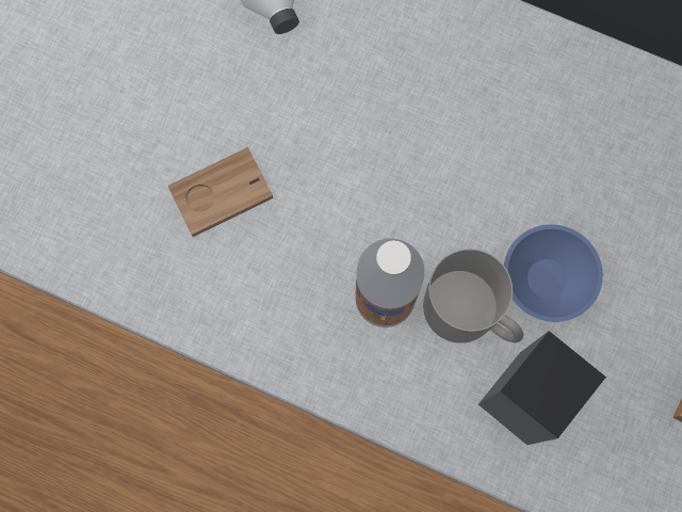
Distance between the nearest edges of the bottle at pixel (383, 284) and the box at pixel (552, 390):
11 cm
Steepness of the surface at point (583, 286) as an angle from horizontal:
48°
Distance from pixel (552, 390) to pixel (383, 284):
18 cm
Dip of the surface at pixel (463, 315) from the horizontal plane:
0°
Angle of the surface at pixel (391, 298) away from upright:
25°
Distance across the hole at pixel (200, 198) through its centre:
3 cm
